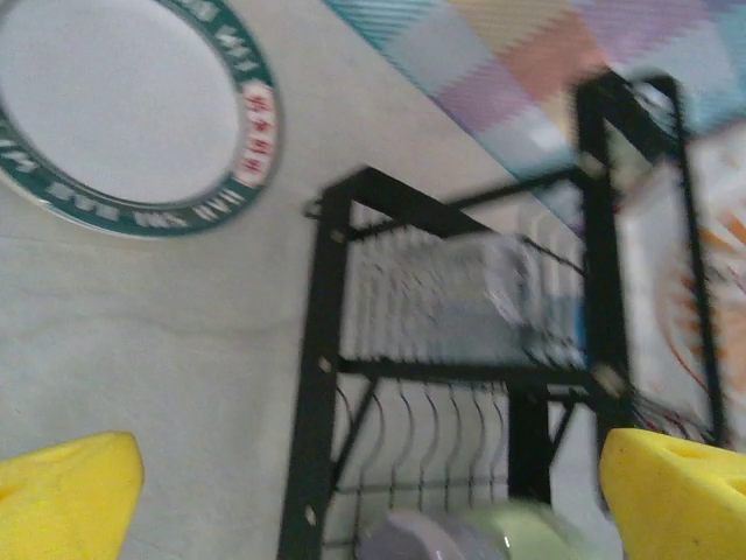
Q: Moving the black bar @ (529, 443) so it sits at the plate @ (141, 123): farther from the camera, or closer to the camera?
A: closer
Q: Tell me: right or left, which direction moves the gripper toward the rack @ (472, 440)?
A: right
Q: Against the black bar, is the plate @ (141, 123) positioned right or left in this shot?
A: left
